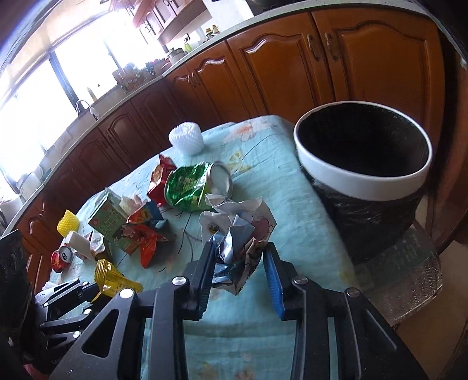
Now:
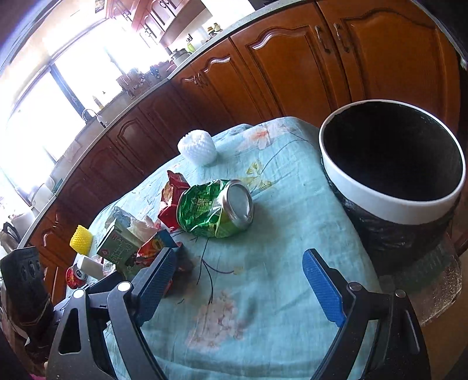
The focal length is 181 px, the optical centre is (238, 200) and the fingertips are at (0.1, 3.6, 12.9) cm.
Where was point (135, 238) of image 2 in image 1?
[124, 213]
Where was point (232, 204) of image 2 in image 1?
[214, 180]
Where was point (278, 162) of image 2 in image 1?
[257, 151]
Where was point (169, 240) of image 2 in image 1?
[156, 212]
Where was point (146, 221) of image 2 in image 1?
[135, 199]
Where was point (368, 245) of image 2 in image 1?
[336, 218]
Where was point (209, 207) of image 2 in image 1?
[194, 185]
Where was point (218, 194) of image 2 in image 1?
[203, 174]
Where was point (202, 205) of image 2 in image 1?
[187, 184]
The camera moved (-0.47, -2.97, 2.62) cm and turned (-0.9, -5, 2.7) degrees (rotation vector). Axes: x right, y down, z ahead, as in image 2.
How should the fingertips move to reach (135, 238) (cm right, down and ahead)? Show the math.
Match in image 1: (124, 213)
Lens distortion: too large to triangulate
Depth ≈ 20.7 cm
Right of the camera ≈ -13.6 cm
Down from the camera ≈ 5.2 cm
Offset = (right, down, depth) − fingertips = (-13.6, 5.2, 20.7) − (0.1, 3.6, 12.9) = (-13.7, 1.6, 7.8) cm
Would closing now pinch that exact spot? no
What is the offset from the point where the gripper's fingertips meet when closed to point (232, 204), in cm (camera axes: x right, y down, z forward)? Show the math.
Match in image 1: (214, 180)
Lens distortion: small
Without the rotation = (214, 180) rotated by (0.9, 5, -2.7) degrees = (229, 178)
Disparity in y = 178 − 204 = -26 px
Pixels from centre = 178 − 200 = -22 px
Depth = (focal length × move down − pixels from centre × move ahead) / disparity = (181 × (-2.97) − (-22) × 2.62) / (-26) = (-537.57 − (-57.64)) / (-26) = -479.93 / (-26) = 18.5 cm
Right of the camera = (x − centre x) × depth / focal length = (232 − 238) × 18.5 / 181 = -0.6 cm
Down from the camera = (y − centre y) × depth / focal length = (204 − 200) × 18.5 / 181 = 0.4 cm
Offset = (right, down, depth) − fingertips = (-0.6, 0.4, 18.5) − (0.1, 3.6, 12.9) = (-0.7, -3.2, 5.6) cm
Would closing now pinch that exact spot? no
